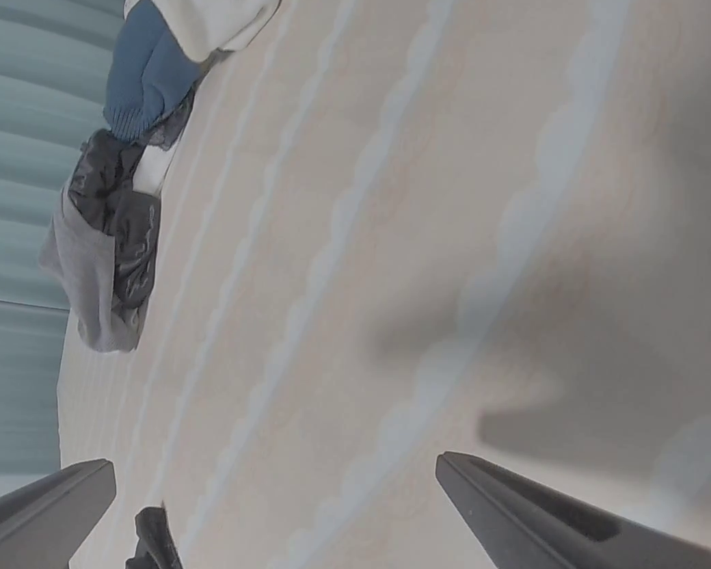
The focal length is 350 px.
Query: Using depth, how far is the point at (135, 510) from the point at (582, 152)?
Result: about 0.485 metres
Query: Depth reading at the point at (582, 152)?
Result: about 0.102 metres
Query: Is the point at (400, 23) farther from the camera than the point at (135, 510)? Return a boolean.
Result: false
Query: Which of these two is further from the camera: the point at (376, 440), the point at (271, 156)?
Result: the point at (271, 156)
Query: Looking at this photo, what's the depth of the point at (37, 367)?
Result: about 1.378 metres
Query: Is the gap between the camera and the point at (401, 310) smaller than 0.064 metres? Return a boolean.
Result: false
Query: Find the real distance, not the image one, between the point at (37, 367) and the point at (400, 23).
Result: about 2.174 metres
